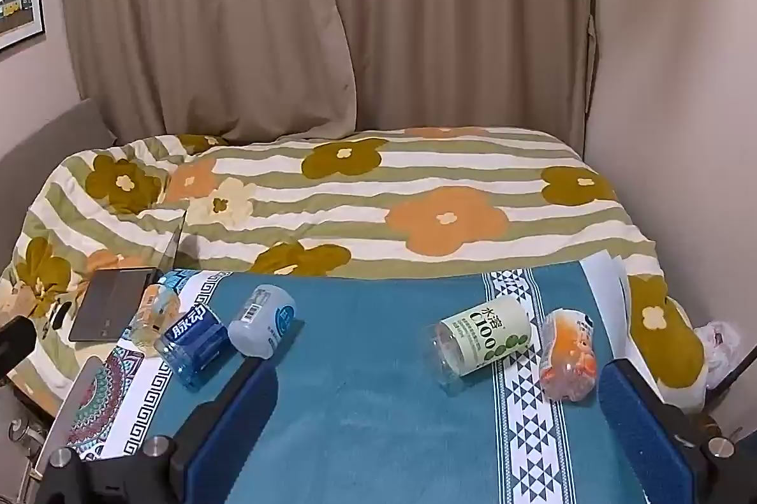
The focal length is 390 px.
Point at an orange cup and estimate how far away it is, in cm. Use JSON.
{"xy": [567, 354], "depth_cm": 35.3}
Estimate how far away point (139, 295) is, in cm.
77.2
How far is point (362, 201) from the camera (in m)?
1.025
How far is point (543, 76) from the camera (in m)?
1.421
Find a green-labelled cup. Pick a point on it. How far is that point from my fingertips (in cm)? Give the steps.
Where the fingertips would meet: at (437, 360), depth ≈ 12.9 cm
Green-labelled cup: at (481, 338), depth ≈ 37.8 cm
Ahead = object depth - fingertip depth = 37.8 - 12.9 = 24.9 cm
Right of the fingertips ≈ 4.5 cm
Down from the fingertips ≈ 4.8 cm
Total distance = √(ahead² + right² + down²) = √(24.9² + 4.5² + 4.8²) = 25.8 cm
